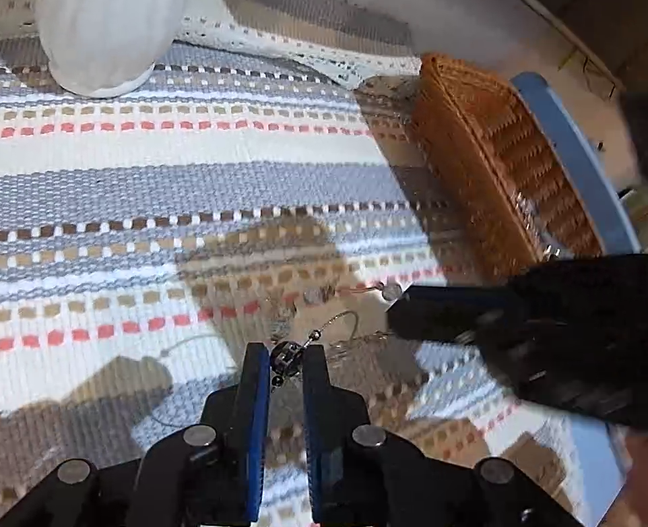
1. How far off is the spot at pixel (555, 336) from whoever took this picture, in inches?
About 5.0 in from the camera.
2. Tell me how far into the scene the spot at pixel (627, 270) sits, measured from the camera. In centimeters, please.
15.3 cm from the camera.
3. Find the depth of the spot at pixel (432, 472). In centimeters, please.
7.0 cm, roughly.
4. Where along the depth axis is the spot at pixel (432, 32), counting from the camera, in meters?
The depth is 0.433 m.
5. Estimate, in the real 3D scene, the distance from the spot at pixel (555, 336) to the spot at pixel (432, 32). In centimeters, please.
Somewhere around 43.3 cm.
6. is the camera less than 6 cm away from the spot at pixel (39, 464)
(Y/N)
N
